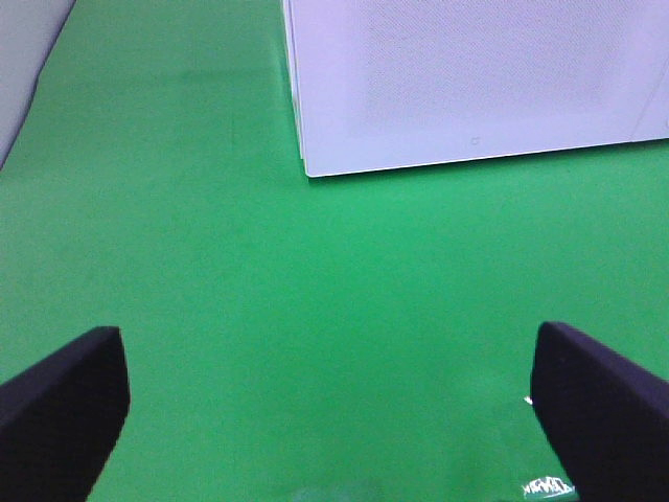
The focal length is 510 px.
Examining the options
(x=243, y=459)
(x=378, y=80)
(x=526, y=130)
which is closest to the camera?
(x=243, y=459)

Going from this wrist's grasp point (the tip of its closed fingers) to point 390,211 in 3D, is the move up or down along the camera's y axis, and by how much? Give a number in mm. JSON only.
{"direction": "up", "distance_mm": 49}

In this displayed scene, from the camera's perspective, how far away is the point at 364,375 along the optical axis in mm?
401

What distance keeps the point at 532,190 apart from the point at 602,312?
0.155 m

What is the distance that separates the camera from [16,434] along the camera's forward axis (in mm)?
80

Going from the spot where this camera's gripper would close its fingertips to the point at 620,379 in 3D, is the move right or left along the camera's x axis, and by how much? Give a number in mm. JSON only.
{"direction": "right", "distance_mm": 51}

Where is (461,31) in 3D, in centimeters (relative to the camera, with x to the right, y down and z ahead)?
(11.4, -17.4, 46.1)

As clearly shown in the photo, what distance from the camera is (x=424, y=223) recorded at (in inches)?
20.33

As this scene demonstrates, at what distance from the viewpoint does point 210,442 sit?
14.51 inches

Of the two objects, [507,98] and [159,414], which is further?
[507,98]

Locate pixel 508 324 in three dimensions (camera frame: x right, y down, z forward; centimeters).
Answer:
(14.6, 8.0, 43.0)

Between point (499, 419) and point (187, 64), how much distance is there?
635mm

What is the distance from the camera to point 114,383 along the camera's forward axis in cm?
11.3

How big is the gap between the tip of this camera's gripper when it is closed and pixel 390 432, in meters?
0.277

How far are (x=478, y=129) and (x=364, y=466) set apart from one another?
13.76 inches

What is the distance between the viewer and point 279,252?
1.623 feet

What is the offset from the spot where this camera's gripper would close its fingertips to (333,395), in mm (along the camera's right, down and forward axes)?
(1, 95, 270)

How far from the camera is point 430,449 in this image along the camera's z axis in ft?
1.183

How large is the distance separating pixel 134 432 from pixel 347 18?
0.365 m

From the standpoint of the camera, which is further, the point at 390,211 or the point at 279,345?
the point at 390,211

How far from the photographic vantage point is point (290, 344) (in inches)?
16.67

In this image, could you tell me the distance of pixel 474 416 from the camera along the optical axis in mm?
376

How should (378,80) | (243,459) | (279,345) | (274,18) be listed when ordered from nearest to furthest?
(243,459), (279,345), (378,80), (274,18)

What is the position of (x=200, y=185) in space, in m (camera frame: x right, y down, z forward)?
(-0.145, -0.047, 0.567)

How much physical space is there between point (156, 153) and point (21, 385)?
55.4 cm

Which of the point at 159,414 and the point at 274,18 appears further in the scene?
the point at 274,18

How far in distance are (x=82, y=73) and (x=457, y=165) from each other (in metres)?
0.550
